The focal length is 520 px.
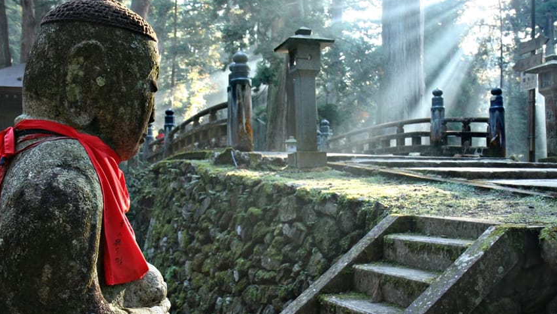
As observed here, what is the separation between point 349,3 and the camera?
102 feet

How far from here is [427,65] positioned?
1036 inches

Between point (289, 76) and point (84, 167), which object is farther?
point (289, 76)

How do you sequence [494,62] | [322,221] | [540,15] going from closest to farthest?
1. [322,221]
2. [540,15]
3. [494,62]

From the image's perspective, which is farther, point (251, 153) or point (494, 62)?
point (494, 62)

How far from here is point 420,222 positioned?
4.17 m

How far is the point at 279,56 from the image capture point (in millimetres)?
17880

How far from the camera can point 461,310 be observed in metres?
3.04

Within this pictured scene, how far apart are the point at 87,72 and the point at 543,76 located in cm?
998

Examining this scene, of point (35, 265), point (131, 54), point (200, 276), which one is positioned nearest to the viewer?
point (35, 265)

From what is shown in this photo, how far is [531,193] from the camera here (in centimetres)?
492

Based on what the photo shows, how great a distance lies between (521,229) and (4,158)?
2835 millimetres

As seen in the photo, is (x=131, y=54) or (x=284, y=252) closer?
(x=131, y=54)

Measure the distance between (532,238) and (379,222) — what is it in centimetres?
145

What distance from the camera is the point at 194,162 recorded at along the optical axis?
32.4ft

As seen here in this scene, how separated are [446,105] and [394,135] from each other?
14.3 meters

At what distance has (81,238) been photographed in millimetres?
1959

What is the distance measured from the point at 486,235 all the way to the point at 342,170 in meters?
4.25

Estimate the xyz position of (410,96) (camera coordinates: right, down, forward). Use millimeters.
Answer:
(4142, -1896, 16412)

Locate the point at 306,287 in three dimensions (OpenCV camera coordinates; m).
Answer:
(0.26, 1.23, 4.93)

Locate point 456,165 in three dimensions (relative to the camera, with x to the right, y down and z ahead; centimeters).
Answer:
(283, 14, 832)

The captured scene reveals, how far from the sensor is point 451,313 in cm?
302

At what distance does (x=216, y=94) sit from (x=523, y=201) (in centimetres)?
4357
